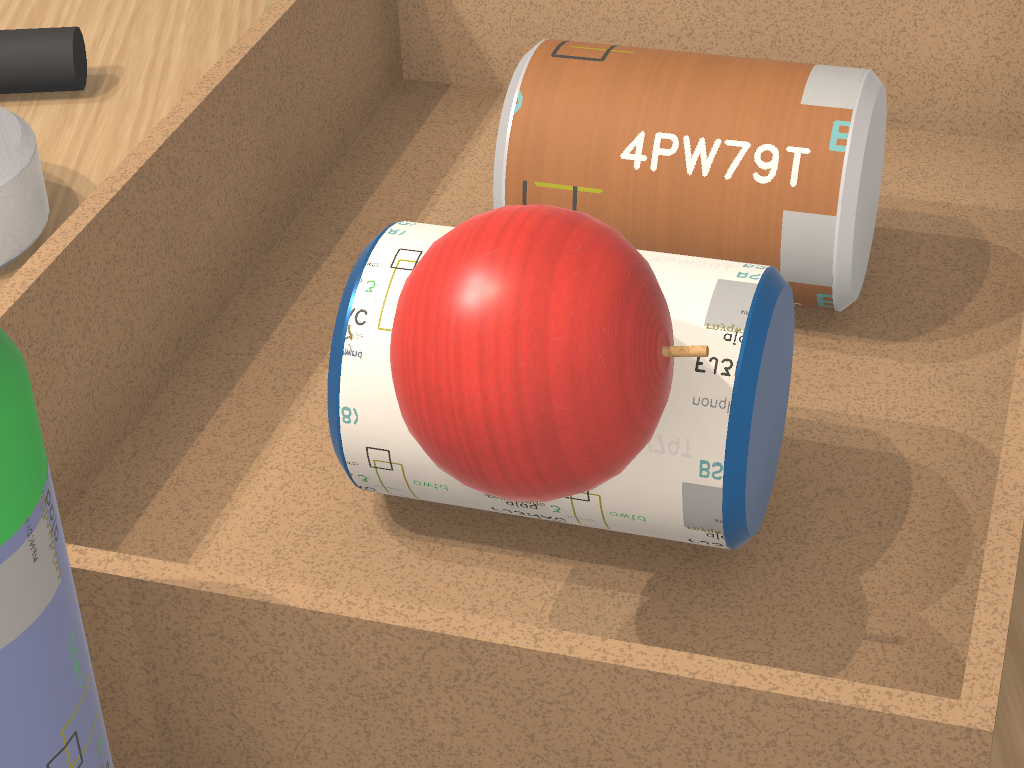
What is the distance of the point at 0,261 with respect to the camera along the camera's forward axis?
655 mm

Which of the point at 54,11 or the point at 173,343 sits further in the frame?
the point at 54,11

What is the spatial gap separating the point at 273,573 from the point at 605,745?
0.151 metres

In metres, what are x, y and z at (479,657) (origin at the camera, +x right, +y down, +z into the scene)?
(-0.006, 0.055, 0.394)

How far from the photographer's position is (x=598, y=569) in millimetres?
518

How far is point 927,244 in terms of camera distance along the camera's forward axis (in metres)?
0.647

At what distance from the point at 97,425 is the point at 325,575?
85 millimetres

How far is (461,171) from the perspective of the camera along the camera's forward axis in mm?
699

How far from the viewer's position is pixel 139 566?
413 millimetres

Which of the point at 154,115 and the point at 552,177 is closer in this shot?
the point at 552,177

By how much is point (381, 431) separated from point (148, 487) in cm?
8.7

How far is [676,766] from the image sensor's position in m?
0.395

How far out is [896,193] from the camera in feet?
2.215

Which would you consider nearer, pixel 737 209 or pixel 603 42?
pixel 737 209

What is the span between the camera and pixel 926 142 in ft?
2.311

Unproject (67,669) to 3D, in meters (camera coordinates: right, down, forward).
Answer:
(-0.085, 0.055, 0.377)

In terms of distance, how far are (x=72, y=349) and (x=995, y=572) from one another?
0.260 meters

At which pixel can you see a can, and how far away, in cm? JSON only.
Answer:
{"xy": [703, 156], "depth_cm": 57.7}
